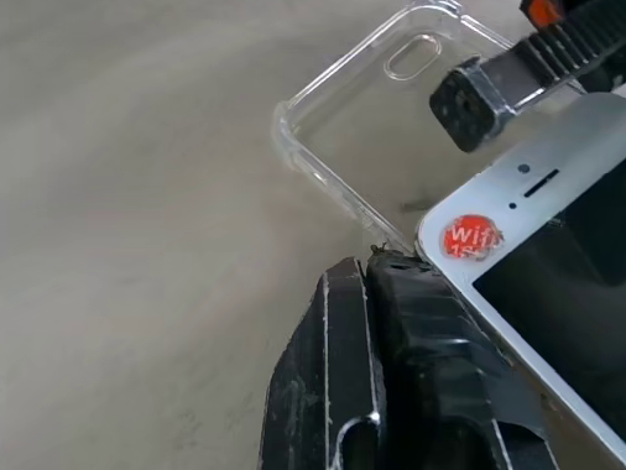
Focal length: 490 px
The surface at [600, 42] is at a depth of 8.5 cm.
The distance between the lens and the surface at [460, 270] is 9.3 cm.
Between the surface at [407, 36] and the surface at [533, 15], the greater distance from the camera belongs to the surface at [407, 36].
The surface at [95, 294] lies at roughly 11.0 cm from the camera.
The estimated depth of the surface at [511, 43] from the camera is 11.9 cm.
